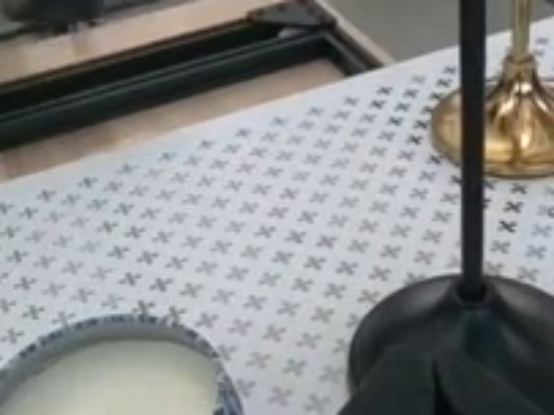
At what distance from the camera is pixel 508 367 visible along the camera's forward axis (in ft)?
0.73

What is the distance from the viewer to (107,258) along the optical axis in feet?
1.00

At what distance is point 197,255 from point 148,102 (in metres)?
0.42

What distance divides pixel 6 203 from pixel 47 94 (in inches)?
16.05

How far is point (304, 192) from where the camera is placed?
0.32 meters

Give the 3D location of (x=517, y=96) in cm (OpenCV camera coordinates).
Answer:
(8.9, -4.1, 32.5)

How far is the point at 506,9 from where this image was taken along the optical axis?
2571mm

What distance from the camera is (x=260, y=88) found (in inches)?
27.84

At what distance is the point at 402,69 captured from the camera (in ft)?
1.27

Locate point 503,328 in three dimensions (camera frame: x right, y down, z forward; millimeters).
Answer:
(59, 31, 225)

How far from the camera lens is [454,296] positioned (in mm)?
231

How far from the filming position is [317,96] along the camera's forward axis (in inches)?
14.85

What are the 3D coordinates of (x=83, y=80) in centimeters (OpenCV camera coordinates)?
(-15.4, -10.2, 73.6)

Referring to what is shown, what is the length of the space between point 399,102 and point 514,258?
10.7cm

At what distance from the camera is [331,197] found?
0.32m

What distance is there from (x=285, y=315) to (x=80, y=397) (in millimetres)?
80

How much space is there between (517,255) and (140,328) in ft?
0.41

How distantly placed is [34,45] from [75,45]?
39 mm
